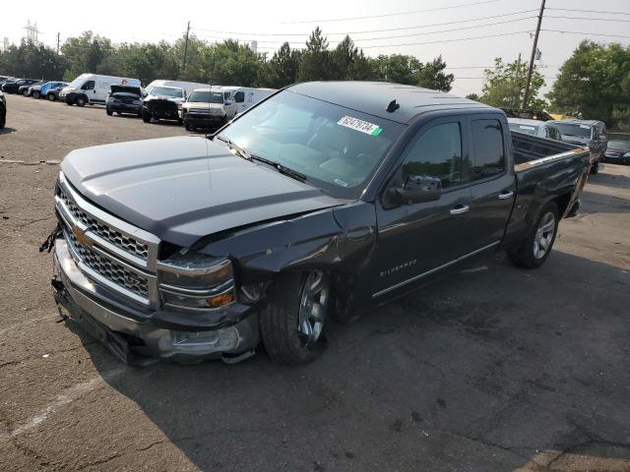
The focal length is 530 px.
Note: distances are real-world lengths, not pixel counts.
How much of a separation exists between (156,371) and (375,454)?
58.6 inches

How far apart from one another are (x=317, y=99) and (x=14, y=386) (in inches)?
122

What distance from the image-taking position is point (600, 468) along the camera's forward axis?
3035mm

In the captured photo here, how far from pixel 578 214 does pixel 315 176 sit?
28.3ft

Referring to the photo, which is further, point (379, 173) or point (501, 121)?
point (501, 121)

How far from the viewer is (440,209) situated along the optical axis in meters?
4.21

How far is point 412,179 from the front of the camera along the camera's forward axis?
3797 mm

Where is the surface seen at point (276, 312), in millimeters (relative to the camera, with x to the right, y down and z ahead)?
(-236, 463, 3229)

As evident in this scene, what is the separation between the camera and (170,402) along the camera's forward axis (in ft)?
10.3

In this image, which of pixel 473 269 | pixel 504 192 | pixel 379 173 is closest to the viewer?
pixel 379 173

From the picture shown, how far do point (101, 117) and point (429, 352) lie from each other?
2280 cm

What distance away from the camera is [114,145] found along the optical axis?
420 cm

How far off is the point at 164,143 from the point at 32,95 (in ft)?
143

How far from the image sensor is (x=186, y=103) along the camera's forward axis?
68.7 ft

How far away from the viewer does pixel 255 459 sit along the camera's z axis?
2746mm

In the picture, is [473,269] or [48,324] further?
[473,269]

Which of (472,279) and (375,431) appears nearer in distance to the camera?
(375,431)

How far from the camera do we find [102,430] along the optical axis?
2.85m

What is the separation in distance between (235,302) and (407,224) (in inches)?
60.9

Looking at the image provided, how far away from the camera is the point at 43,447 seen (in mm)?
2666

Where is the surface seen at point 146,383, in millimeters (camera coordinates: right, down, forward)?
(-1040, 913, 3275)

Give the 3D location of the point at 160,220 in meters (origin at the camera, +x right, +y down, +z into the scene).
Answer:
(-0.81, -0.08, 2.79)

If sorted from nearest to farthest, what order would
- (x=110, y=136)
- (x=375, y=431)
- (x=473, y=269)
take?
(x=375, y=431)
(x=473, y=269)
(x=110, y=136)
